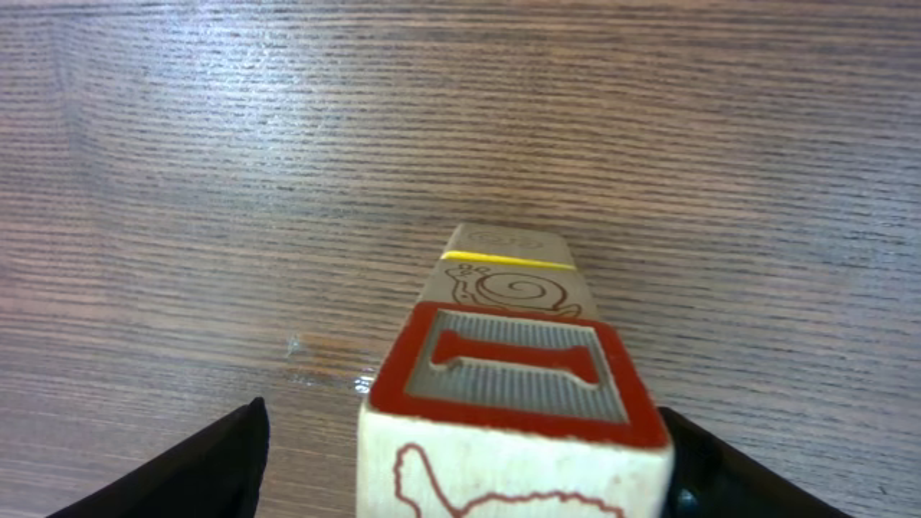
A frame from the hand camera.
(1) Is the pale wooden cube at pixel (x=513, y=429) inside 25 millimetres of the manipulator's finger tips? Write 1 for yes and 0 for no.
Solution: 0
